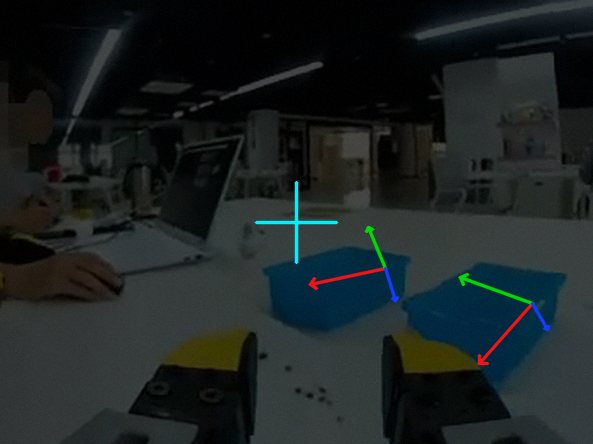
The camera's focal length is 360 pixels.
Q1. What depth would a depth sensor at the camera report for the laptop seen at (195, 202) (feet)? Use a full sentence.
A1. Along the camera's viewing axis, the laptop seen at (195, 202) is 2.5 ft out.

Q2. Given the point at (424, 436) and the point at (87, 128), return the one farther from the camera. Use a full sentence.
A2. Of the point at (424, 436) and the point at (87, 128), the more distant from the viewpoint is the point at (87, 128).

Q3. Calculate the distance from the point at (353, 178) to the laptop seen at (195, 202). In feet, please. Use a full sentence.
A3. Going straight from the point at (353, 178) to the laptop seen at (195, 202) covers 13.8 ft.

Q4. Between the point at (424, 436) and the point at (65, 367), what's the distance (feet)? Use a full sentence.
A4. Between the point at (424, 436) and the point at (65, 367), the distance is 1.2 ft.

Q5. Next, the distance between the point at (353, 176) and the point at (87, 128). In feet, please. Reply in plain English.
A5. Straight-line distance, the point at (353, 176) to the point at (87, 128): 14.0 ft.

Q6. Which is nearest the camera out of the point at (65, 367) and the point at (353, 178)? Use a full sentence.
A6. Comparing how far the point at (65, 367) and the point at (353, 178) are from the camera, the nearer is the point at (65, 367).

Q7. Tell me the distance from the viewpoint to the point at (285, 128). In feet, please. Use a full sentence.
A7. Relative to the camera, the point at (285, 128) sits at a depth of 16.1 ft.

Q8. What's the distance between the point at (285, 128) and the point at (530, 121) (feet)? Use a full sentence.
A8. The real-world distance between the point at (285, 128) and the point at (530, 121) is approximately 10.6 ft.

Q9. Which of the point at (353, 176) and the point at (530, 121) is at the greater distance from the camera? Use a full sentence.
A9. Between the point at (530, 121) and the point at (353, 176), the one that lies farther from the camera is the point at (353, 176).

